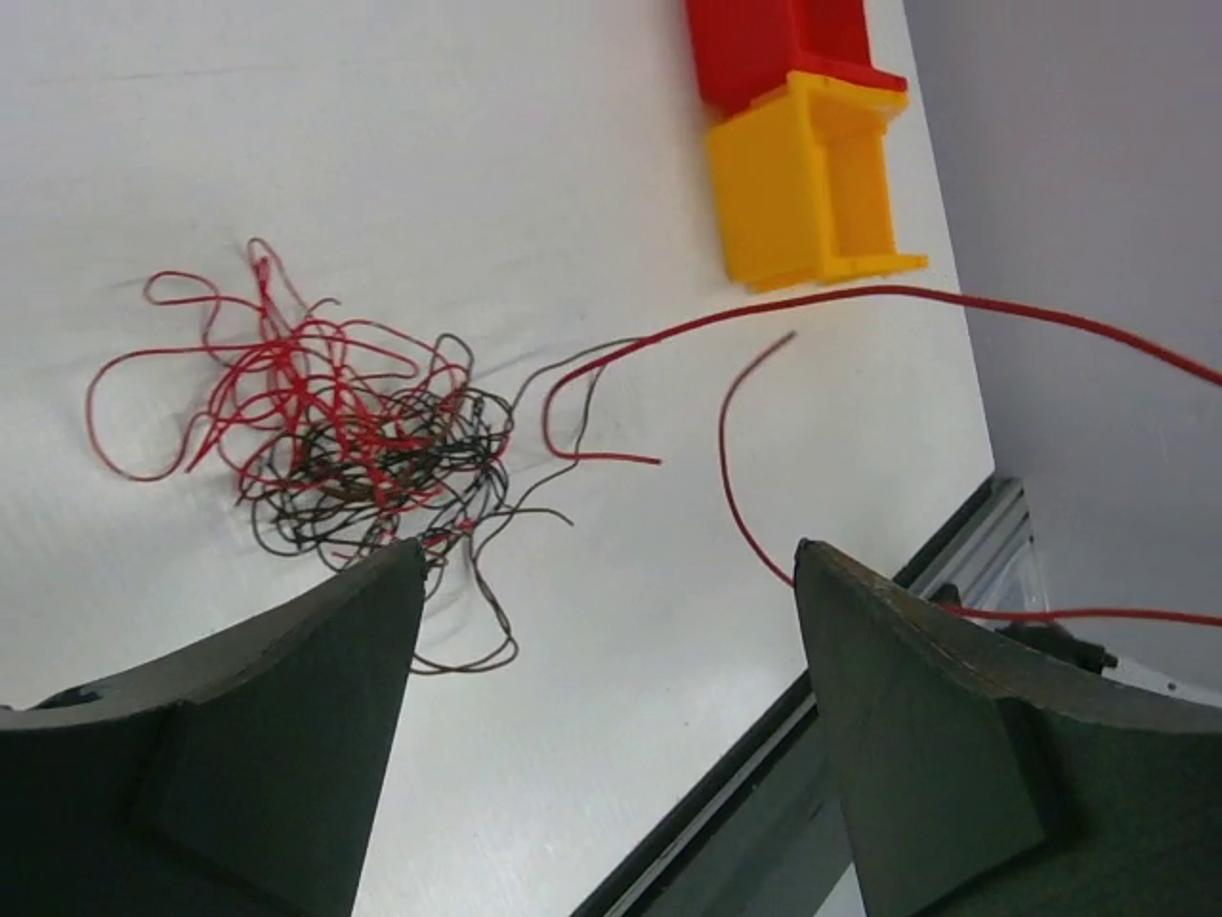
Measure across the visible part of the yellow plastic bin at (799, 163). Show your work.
Physical size ≈ 12.1 cm
Opposite edges: (800, 72), (827, 281)
Apparent size = √((827 - 800)² + (281 - 72)²) = 211 px
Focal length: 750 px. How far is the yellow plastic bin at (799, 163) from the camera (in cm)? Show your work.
Depth = focal length × physical size / apparent size = 750 × 12.1 / 211 = 43.0 cm
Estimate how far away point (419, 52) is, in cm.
35.5
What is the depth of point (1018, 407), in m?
0.807
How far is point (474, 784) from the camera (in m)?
0.370
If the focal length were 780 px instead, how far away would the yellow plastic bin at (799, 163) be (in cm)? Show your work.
Depth = focal length × physical size / apparent size = 780 × 12.1 / 211 = 44.7 cm
